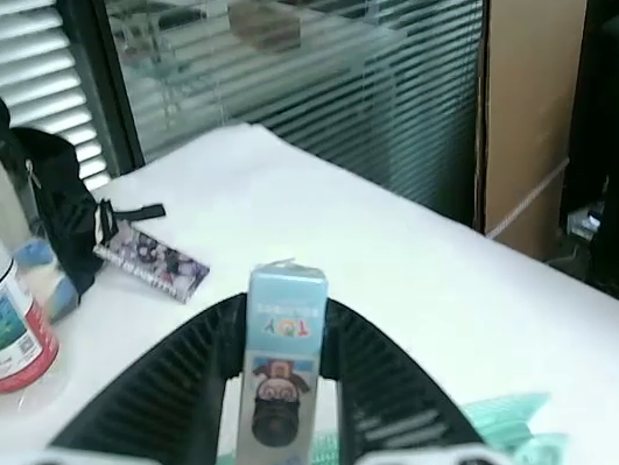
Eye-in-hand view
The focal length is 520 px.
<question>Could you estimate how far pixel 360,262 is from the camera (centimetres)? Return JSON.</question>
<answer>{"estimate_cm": 51.0}</answer>
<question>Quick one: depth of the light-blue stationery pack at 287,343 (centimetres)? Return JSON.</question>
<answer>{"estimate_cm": 13.0}</answer>
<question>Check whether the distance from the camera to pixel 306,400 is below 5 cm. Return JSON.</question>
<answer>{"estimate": false}</answer>
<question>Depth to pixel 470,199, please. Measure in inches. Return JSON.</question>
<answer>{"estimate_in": 51.6}</answer>
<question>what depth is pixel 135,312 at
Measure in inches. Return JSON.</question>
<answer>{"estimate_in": 18.7}</answer>
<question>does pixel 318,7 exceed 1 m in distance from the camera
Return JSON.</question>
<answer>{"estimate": false}</answer>
